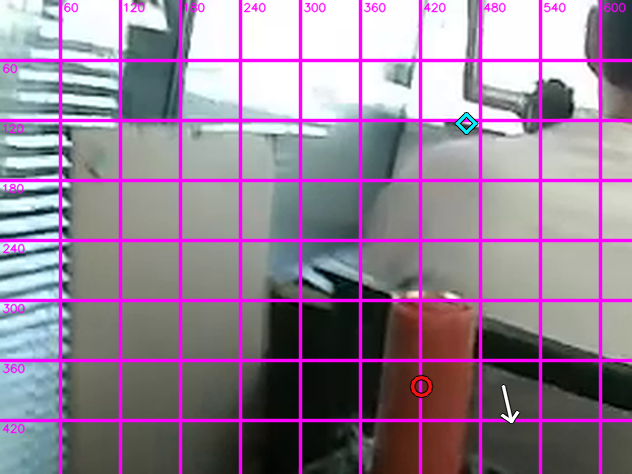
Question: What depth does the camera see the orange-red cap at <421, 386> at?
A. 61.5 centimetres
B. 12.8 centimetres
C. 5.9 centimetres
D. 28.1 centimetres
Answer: B. 12.8 centimetres

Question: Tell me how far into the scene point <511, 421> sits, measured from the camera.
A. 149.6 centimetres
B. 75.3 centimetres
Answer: B. 75.3 centimetres

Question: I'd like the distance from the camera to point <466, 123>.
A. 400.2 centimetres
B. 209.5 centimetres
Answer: B. 209.5 centimetres

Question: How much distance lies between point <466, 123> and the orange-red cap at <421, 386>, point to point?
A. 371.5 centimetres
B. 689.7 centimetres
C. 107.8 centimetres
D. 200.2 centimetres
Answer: D. 200.2 centimetres

